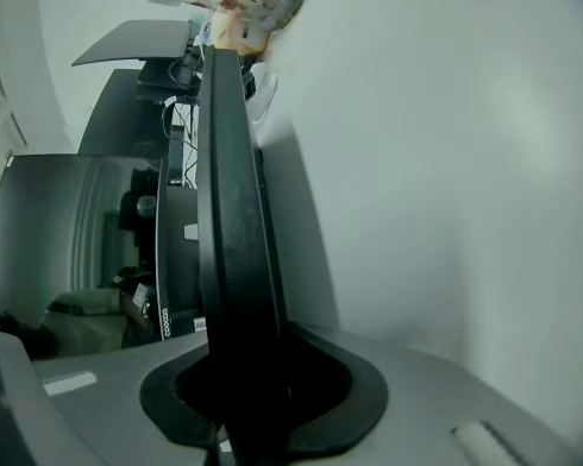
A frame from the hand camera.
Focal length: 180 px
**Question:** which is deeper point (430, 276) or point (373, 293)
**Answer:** point (373, 293)

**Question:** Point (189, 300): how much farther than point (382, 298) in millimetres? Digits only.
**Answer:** 233

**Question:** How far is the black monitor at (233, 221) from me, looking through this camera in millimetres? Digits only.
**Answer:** 81

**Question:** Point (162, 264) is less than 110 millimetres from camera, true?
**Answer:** nope

